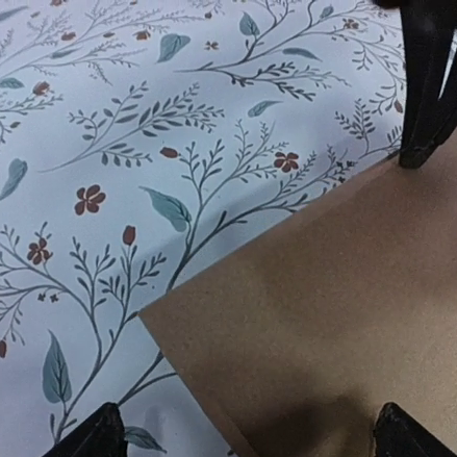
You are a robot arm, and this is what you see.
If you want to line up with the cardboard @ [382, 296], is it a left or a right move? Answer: right
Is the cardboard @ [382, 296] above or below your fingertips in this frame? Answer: above
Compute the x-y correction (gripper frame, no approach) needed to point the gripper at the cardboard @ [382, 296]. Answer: right 44 millimetres, up 24 millimetres
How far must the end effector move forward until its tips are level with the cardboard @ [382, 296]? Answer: 32 millimetres
